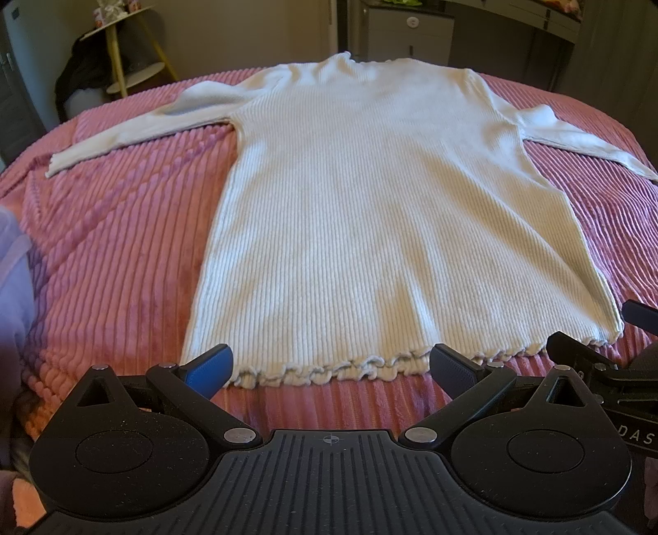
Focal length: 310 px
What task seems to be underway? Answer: Probably folding or laying out clothing.
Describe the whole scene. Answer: A cream ribbed long-sleeved top with a ruffled hem lies spread out on a bed with a pink corded cover. Black gripper jaws are in the foreground, with part of another black device at the right. Behind the bed are a small side table on the left and furniture with drawers.
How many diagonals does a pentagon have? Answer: A pentagon has five diagonals.
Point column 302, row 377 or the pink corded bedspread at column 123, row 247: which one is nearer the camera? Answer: Point column 302, row 377 is the nearer one.
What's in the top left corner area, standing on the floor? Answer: It's a small side table with pale wooden legs and a lower shelf.
